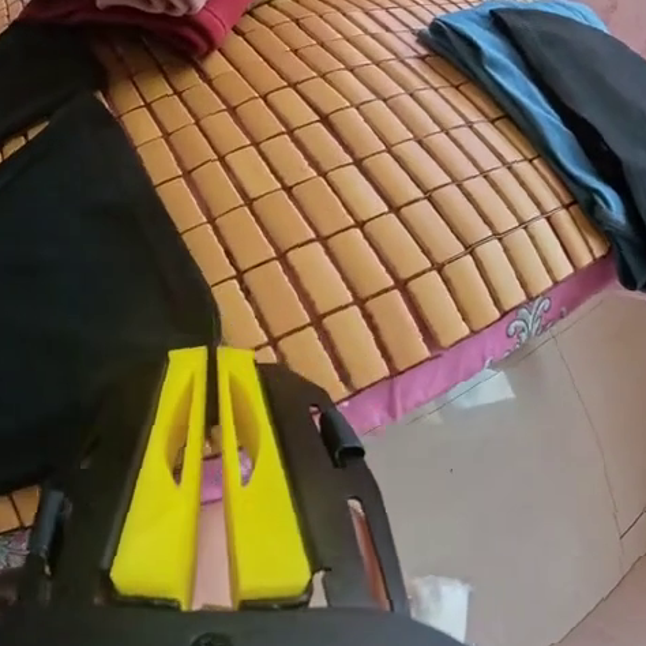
the spot at pixel (443, 443) or the spot at pixel (473, 108) farther away = the spot at pixel (443, 443)
